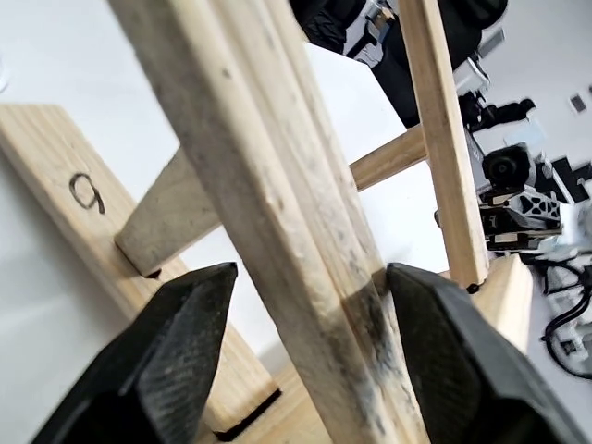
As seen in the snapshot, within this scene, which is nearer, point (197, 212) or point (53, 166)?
point (197, 212)

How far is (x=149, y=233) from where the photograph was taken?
133 millimetres

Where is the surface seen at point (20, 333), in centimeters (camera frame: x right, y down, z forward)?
(-13.7, 4.3, 13.3)

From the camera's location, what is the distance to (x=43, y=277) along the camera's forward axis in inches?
5.75

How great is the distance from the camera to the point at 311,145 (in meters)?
0.078

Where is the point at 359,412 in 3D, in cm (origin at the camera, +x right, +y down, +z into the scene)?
(1.5, 4.7, 7.9)

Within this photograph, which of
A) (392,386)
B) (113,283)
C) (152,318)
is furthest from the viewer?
(113,283)

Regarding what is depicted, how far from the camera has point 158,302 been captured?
67mm

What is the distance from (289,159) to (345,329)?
0.048 m

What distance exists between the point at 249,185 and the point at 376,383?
0.215 feet

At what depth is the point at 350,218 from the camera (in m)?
0.085

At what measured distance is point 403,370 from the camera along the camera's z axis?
90 mm

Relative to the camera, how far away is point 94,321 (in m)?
0.152

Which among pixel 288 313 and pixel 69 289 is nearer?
pixel 288 313

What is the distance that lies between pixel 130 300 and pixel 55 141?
106 mm

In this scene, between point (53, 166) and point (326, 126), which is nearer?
point (326, 126)

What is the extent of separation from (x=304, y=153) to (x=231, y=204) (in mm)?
24

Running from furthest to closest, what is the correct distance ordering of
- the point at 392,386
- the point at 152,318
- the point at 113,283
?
the point at 113,283, the point at 392,386, the point at 152,318

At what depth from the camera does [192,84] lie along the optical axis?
62 mm

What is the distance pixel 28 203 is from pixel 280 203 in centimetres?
17.1

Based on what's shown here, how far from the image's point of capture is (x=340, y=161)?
0.085 metres

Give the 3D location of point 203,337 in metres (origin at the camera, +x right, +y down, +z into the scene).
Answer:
(-0.026, 0.024, 0.073)

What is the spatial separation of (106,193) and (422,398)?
7.34 inches
